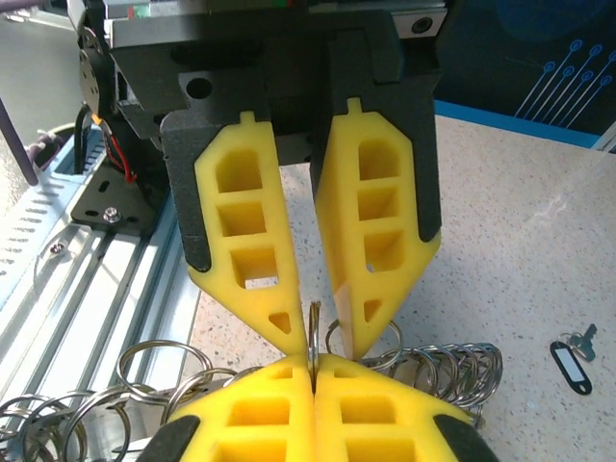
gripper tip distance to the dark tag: 35.9 centimetres.
